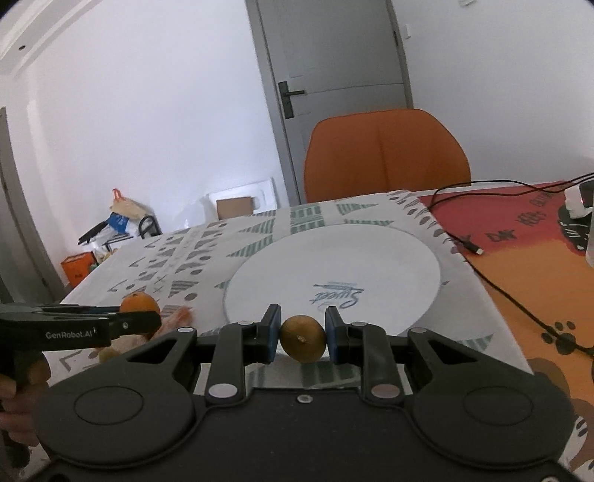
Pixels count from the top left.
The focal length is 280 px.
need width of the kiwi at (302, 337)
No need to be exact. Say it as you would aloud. Nineteen millimetres
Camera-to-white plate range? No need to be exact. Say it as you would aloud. Two hundred seventy-seven millimetres
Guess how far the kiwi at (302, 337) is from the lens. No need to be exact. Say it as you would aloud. One hundred thirteen millimetres
